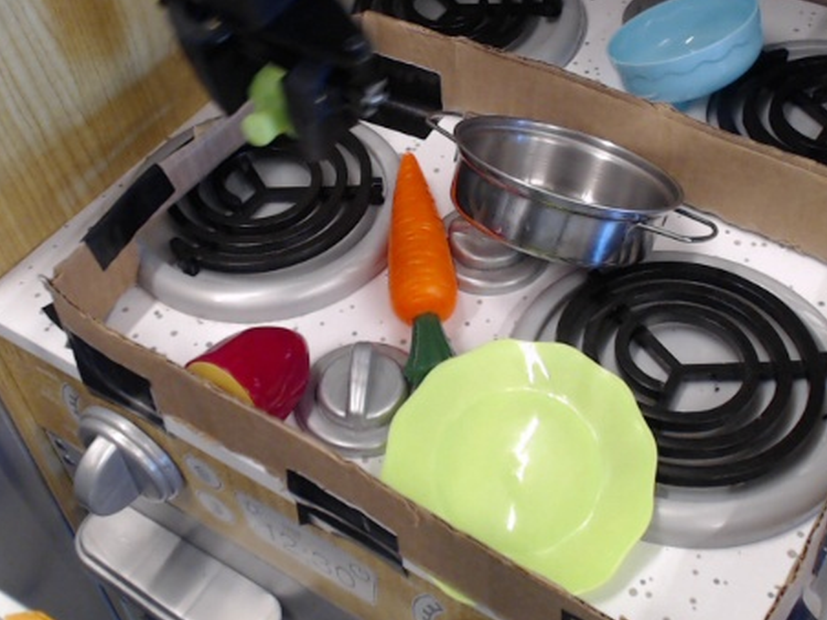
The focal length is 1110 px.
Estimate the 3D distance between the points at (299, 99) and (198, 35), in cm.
4.8
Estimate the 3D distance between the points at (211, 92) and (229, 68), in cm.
1.3
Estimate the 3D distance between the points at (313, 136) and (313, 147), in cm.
0.9
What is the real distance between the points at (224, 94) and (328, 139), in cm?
5.5
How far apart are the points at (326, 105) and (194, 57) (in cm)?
6.3
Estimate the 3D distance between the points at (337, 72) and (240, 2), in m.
0.040
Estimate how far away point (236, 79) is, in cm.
43.5
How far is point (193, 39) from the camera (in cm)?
40.3
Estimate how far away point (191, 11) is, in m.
0.399
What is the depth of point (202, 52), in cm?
40.9
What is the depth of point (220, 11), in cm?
37.8
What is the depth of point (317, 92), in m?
0.378
